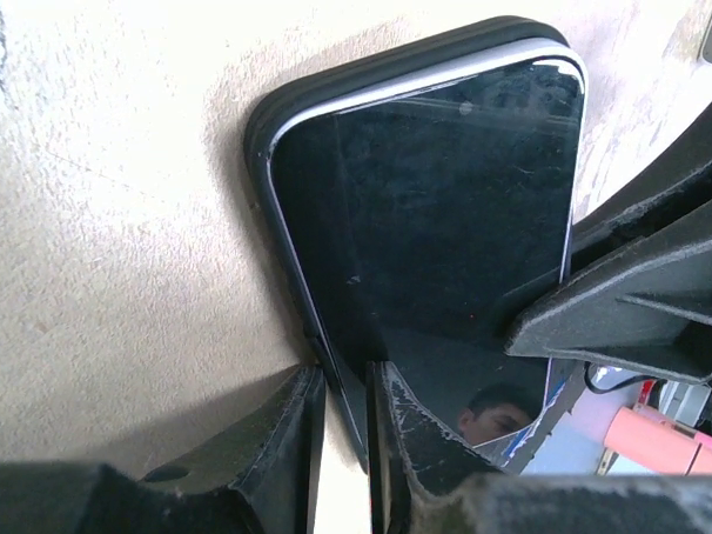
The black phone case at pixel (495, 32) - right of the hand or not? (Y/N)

Y

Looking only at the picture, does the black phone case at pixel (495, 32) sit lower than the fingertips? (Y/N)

N

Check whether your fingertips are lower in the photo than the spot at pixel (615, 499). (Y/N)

N

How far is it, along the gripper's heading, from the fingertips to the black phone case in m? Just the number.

0.028

